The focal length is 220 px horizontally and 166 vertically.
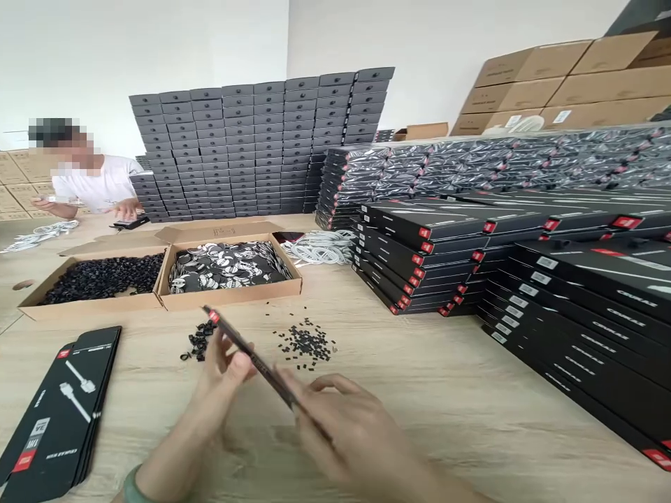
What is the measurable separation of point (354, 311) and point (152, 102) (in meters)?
0.94

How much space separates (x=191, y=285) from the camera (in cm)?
44.2

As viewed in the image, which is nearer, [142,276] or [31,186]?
[142,276]

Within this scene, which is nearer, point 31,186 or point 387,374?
point 387,374

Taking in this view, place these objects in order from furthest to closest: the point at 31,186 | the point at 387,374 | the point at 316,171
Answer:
the point at 31,186 > the point at 316,171 > the point at 387,374

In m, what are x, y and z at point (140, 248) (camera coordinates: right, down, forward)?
(-0.594, -0.012, 0.548)

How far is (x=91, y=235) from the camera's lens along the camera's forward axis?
2.032 ft

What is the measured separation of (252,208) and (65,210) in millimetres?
910

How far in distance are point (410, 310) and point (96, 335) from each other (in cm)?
61.3

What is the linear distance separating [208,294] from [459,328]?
48.0 centimetres

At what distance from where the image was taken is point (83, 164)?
0.60 m

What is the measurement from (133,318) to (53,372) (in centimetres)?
16.0

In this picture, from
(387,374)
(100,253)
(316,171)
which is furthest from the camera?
(316,171)

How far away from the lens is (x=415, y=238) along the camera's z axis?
1.451 feet

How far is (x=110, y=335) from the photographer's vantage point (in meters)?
0.30

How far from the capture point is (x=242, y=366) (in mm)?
209

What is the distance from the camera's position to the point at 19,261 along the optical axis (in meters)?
0.41

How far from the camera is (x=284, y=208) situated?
963 millimetres

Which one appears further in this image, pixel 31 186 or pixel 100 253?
pixel 31 186

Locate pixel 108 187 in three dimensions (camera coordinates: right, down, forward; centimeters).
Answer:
(-112.1, -45.6, 81.0)

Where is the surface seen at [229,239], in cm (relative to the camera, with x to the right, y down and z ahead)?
(-30.6, -4.9, 64.0)

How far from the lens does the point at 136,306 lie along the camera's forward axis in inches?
14.64

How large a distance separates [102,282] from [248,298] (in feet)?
1.30
